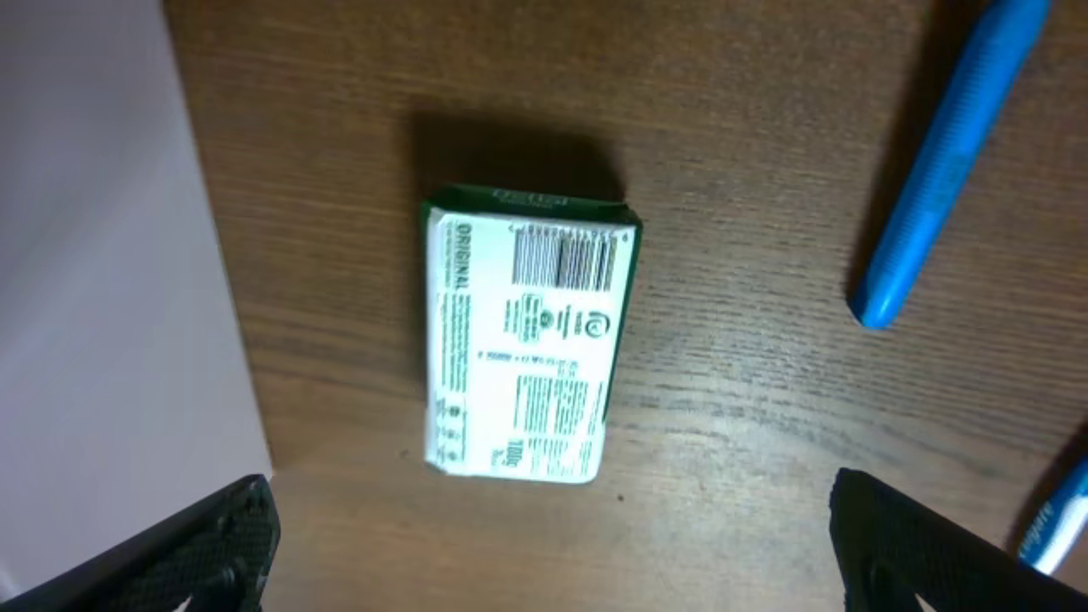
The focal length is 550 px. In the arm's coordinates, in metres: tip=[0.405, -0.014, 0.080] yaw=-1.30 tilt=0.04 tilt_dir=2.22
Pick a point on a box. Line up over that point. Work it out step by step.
Box: pixel (531, 252)
Where the gripper would land: (548, 338)
Offset right in the image ≈ -0.004 m
Offset up in the image ≈ 0.025 m
Image right, in the arm's axes = (cos(yaw), sin(yaw)) = (cos(-1.30), sin(-1.30)) = (0.267, -0.964)
Image up, in the arm's axes = (-sin(yaw), cos(yaw)) = (0.964, 0.267)
Move = offset right · image right + offset up · image up = -0.004 · (0.267, -0.964) + 0.025 · (0.964, 0.267) = (0.023, 0.011) m
New position = tip + move = (0.405, -0.014) + (0.023, 0.011) = (0.428, -0.003) m
Length of the move = √(0.023² + 0.011²) = 0.025 m
Lined up before moving (within 0.02 m)? 0.025 ≥ 0.02, so no
